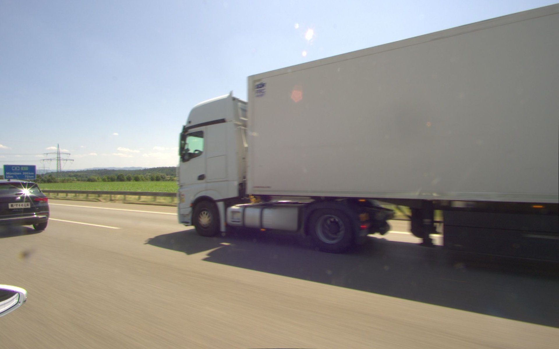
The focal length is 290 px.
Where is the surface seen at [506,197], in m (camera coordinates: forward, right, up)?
(4.48, 3.55, -0.27)

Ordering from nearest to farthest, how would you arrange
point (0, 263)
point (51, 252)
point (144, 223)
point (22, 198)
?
point (0, 263)
point (51, 252)
point (22, 198)
point (144, 223)

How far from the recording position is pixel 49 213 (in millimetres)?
7819

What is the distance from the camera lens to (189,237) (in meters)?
7.86

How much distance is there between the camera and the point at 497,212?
498cm

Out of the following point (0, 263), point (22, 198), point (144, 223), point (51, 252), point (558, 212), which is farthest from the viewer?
point (144, 223)

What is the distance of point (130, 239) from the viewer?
24.6 ft

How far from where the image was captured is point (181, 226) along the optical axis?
32.5 feet

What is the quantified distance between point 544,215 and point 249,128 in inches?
234

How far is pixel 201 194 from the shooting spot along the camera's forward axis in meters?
8.09

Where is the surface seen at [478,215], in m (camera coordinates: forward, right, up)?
(4.92, 3.42, -0.60)

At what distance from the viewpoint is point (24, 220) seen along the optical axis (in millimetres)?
7305

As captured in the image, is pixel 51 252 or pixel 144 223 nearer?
pixel 51 252

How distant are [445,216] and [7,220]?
10.00m

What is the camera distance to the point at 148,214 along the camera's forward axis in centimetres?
1374

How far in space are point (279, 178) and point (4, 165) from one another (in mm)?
50284

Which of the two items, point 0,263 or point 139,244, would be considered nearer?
point 0,263

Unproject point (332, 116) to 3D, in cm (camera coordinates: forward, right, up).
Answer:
(602, 110, 128)

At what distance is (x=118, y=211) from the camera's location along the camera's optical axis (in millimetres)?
14958

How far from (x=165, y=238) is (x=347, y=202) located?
15.9ft

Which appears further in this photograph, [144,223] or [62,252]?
[144,223]

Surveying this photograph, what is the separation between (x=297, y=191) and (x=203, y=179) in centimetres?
307

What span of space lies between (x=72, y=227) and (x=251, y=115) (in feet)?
23.7
